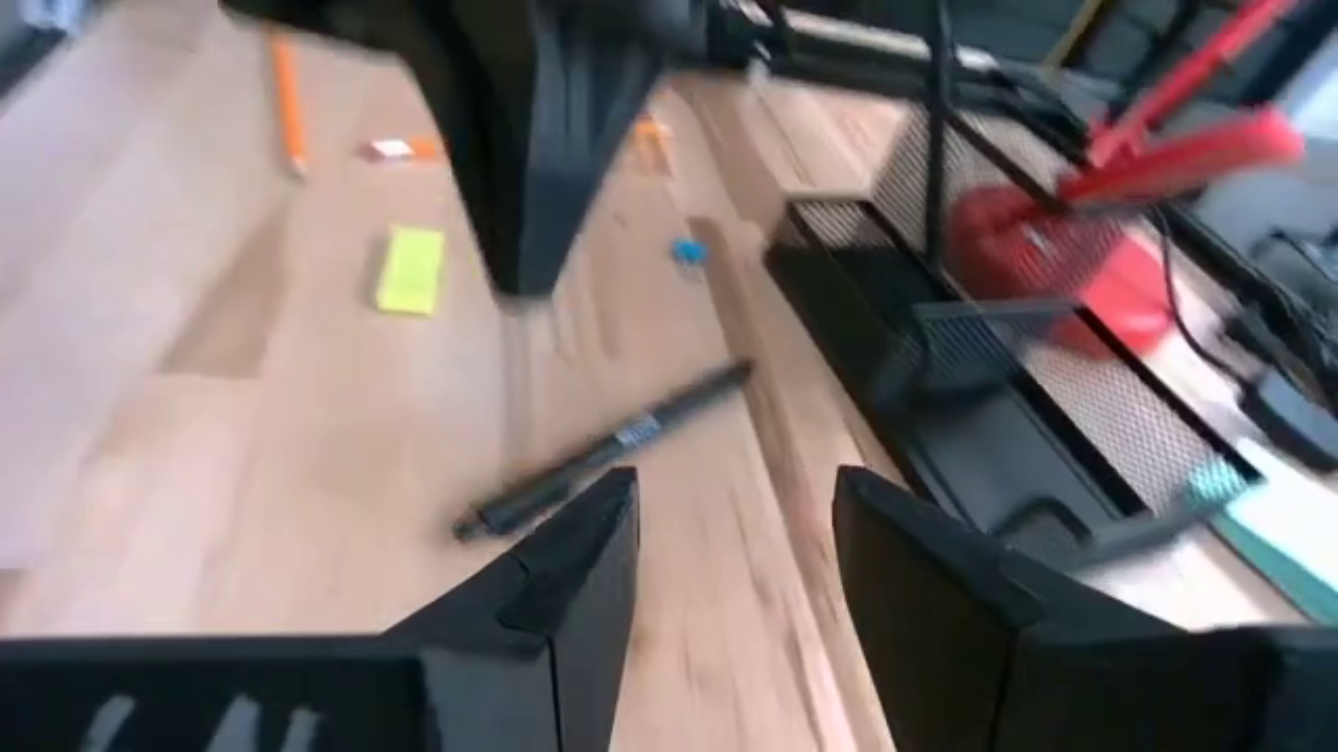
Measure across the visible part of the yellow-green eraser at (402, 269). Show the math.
Physical size ~ 2.3 cm
Edges: (382, 266), (438, 275)
Size in pixels = sqrt((438 - 382)**2 + (275 - 266)**2) = 57 px
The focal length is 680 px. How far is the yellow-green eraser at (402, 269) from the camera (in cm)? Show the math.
Depth = focal length * physical size / size in pixels = 680 * 2.3 / 57 = 27.4 cm
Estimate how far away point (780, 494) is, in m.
0.25
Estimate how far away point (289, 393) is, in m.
0.23
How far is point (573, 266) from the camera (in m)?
0.32
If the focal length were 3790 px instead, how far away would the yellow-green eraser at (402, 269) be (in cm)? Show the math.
Depth = focal length * physical size / size in pixels = 3790 * 2.3 / 57 = 152.9 cm
